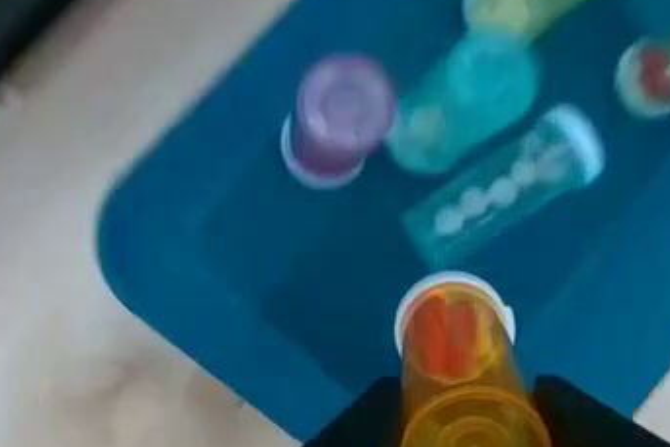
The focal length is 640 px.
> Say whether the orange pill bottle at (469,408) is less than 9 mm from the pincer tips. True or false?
False.
